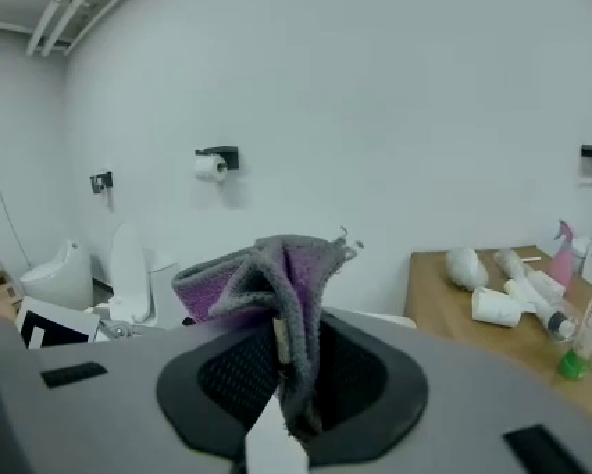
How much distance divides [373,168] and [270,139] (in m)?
0.420

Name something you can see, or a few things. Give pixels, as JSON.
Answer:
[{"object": "purple cloth", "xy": [271, 270]}]

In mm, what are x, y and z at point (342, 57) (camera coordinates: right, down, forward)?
(173, -653, 593)

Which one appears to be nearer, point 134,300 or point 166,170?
point 134,300

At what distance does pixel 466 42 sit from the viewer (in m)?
0.431

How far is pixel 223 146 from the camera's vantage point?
0.770 metres

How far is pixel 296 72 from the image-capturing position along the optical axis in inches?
25.95

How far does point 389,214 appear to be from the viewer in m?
0.738

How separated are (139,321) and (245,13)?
57.64 inches

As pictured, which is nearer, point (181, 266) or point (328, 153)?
point (328, 153)

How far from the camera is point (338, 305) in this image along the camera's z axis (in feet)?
3.046

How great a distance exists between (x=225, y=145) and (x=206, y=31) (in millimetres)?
617

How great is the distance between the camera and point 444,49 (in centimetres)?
47.2

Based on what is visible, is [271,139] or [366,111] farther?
[271,139]

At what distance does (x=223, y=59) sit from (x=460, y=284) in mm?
1245

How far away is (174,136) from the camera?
0.916m

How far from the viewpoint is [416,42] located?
1.622 feet

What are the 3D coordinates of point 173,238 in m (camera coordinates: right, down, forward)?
(-0.710, 0.024, 1.126)
